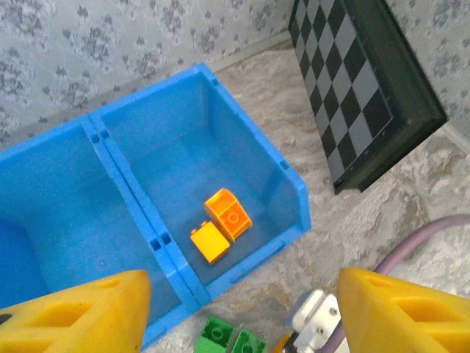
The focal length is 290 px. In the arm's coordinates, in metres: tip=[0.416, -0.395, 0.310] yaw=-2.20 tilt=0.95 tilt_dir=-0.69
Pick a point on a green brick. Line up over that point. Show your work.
Green brick: pixel (214, 338)
Spot straight below the gripper: (223, 319)
Gap right in the image ≈ -0.009 m
Gap up in the image ≈ -0.020 m
Image right, in the arm's axes = (cos(yaw), sin(yaw)) = (cos(-2.20), sin(-2.20)) = (-0.589, -0.808)
Image up, in the arm's axes = (-sin(yaw), cos(yaw)) = (0.808, -0.589)
Move = gap right × image right + gap up × image up = -0.009 × (-0.589, -0.808) + (-0.020) × (0.808, -0.589) = (-0.011, 0.019) m
New position = tip + move = (0.416, -0.395) + (-0.011, 0.019) = (0.405, -0.376) m
Length of the move = √((-0.011)² + 0.019²) = 0.022 m
Lined up before the move (within 0.02 m)? 0.022 ≥ 0.02, so no
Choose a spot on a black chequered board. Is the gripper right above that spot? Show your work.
Black chequered board: pixel (351, 112)
Spot straight below the gripper: (223, 319)
Gap right in the image ≈ 0.151 m
Gap up in the image ≈ 0.230 m
Image right, in the arm's axes = (cos(yaw), sin(yaw)) = (cos(-2.20), sin(-2.20)) = (-0.589, -0.808)
Image up, in the arm's axes = (-sin(yaw), cos(yaw)) = (0.808, -0.589)
Move = gap right × image right + gap up × image up = 0.151 × (-0.589, -0.808) + 0.230 × (0.808, -0.589) = (0.097, -0.257) m
New position = tip + move = (0.416, -0.395) + (0.097, -0.257) = (0.513, -0.652) m
Length of the move = √(0.097² + (-0.257)²) = 0.275 m
Lined up (within 0.02 m)? 0.275 ≥ 0.02, so no
